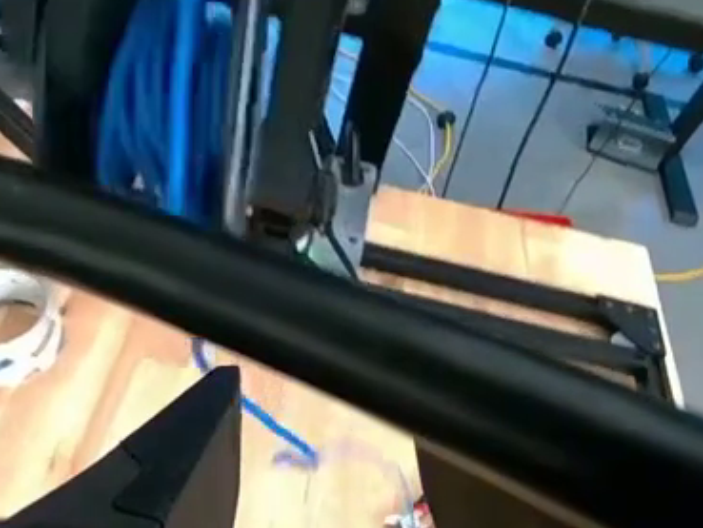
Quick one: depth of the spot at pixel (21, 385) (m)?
Approx. 0.47 m.
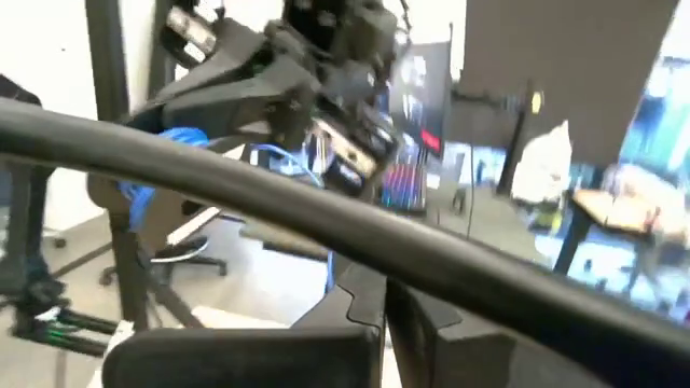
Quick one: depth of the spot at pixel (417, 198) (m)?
Approx. 1.00 m.
